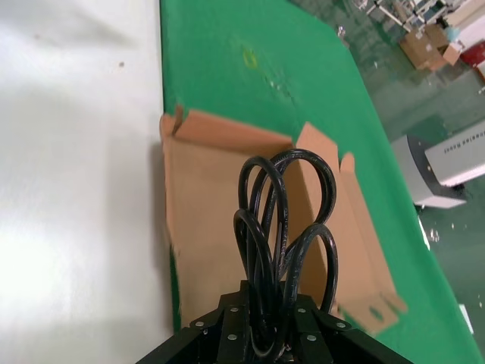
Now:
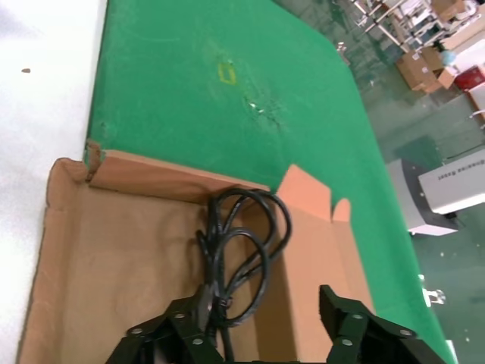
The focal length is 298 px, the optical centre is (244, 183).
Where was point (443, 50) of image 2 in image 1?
[447, 26]
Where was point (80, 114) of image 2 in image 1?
[158, 92]
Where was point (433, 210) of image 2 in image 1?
[441, 182]
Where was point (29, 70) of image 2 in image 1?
[123, 64]
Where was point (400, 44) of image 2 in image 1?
[402, 24]
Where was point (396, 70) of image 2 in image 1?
[400, 50]
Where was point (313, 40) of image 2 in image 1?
[316, 27]
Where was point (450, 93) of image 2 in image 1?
[457, 70]
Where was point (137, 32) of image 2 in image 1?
[184, 31]
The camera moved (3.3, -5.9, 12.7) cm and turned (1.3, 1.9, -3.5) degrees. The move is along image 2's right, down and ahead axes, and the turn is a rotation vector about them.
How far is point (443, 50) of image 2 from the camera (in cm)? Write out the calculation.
In image 1: (447, 26)
Lens distortion: small
Corrected for the turn = (447, 26) rotated by (-1.3, -1.9, 3.5) degrees = (439, 50)
Parallax in x = 439 - 443 = -4 px, too small to triangulate
Depth ≈ 424.9 cm
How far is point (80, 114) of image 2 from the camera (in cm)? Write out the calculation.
In image 1: (158, 92)
Lens distortion: small
Corrected for the turn = (158, 92) rotated by (-1.3, -1.9, 3.5) degrees = (153, 93)
Parallax in x = 153 - 80 = 73 px
Pixels from centre = 153 - 244 = -91 px
Depth = (focal length × move right - pixels from centre × move ahead) / parallax = (298 × 3.3 - (-91) × 12.7) / 73 = (983.4 - (-1155.7)) / 73 = 2139.1 / 73 = 29.3 cm
